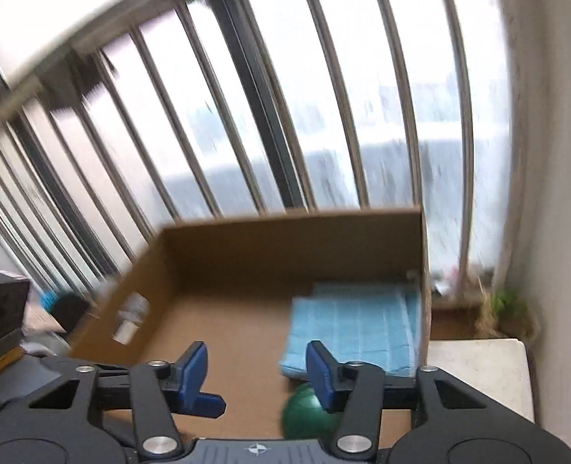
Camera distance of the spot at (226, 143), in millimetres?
764
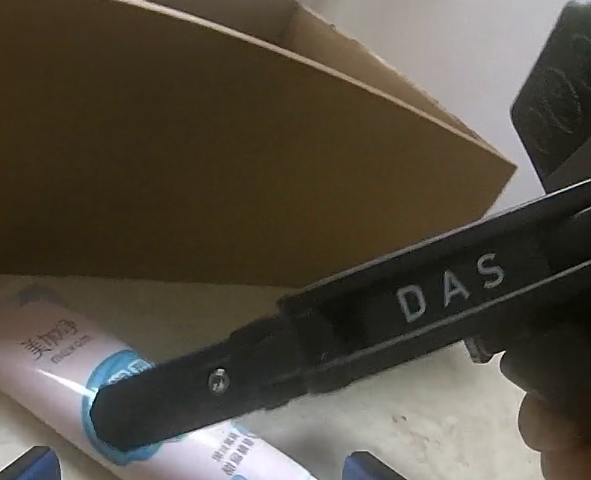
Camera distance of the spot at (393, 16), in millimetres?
931
